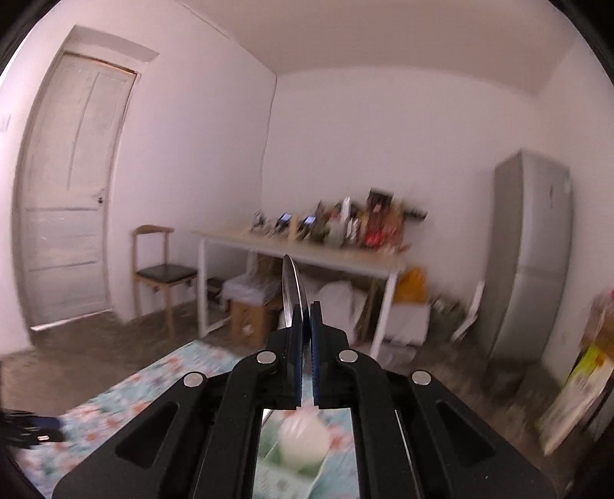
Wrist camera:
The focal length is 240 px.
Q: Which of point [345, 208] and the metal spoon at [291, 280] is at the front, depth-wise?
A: metal spoon at [291, 280]
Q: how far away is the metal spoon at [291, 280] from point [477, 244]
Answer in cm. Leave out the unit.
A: 229.4
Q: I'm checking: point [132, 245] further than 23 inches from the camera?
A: Yes.
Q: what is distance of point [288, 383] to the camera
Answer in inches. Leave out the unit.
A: 2.8
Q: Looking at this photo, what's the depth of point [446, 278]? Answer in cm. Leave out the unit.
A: 187.8
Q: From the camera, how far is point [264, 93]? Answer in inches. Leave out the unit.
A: 94.3
